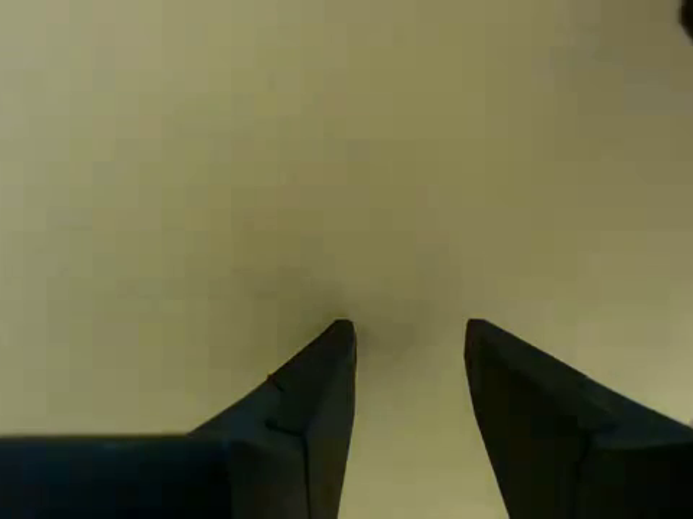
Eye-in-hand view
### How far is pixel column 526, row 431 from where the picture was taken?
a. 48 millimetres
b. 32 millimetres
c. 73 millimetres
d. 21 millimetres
c. 73 millimetres

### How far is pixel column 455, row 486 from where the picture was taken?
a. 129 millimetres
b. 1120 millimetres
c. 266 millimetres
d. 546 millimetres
a. 129 millimetres

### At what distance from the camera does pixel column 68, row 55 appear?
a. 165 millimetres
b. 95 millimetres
b. 95 millimetres

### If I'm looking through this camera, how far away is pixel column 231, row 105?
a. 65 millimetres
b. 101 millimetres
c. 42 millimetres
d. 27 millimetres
b. 101 millimetres

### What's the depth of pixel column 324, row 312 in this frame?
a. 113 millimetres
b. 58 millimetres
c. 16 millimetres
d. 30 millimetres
a. 113 millimetres

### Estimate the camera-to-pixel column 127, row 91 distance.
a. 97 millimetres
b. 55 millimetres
a. 97 millimetres

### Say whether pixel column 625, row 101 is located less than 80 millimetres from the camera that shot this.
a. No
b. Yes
a. No

